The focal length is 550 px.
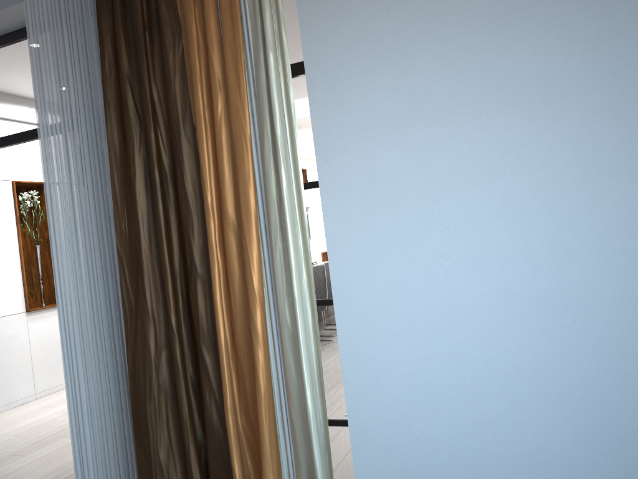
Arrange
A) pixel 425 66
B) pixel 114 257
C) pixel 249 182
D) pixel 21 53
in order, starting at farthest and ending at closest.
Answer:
pixel 21 53 > pixel 114 257 > pixel 249 182 > pixel 425 66

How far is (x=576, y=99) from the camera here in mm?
1816

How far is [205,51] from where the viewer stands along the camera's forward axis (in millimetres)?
2260

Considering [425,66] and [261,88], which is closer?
[425,66]

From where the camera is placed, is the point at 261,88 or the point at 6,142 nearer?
the point at 261,88

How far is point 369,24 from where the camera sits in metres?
2.07

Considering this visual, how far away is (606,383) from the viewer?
181 cm

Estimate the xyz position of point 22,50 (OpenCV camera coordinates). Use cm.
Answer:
(-162, -95, 302)

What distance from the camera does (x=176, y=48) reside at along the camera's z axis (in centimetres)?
228

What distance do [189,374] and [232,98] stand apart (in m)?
1.14

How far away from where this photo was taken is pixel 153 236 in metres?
2.30

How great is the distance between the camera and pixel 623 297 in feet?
5.84

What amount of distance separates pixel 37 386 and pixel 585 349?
5.91m

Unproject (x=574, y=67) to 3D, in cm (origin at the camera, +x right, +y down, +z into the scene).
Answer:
(84, -52, 182)

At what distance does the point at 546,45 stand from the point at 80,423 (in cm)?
252

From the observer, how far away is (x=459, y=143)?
196 centimetres

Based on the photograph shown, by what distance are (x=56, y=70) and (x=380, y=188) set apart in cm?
165

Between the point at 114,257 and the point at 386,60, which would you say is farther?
the point at 114,257

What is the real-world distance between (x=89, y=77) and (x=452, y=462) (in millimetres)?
2227

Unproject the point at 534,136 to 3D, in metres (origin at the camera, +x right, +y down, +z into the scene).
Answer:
(0.73, -0.30, 1.87)

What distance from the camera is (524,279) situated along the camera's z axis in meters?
1.89

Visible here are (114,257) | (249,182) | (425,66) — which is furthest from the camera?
(114,257)

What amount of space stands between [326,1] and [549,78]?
88cm
